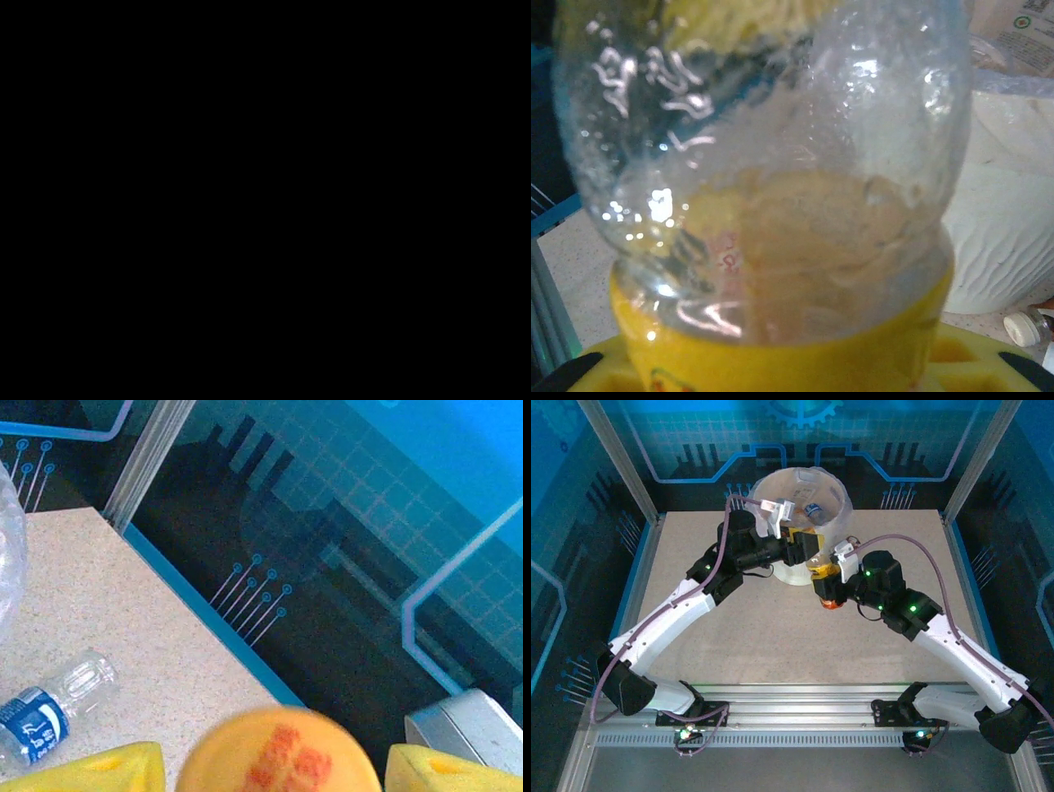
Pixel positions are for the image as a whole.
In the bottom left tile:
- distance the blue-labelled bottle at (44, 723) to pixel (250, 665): 39.4 cm
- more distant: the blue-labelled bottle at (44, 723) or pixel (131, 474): pixel (131, 474)
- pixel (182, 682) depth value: 63.8 cm
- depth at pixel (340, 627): 71.1 cm
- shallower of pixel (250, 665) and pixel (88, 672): pixel (88, 672)
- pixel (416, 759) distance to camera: 7.9 cm
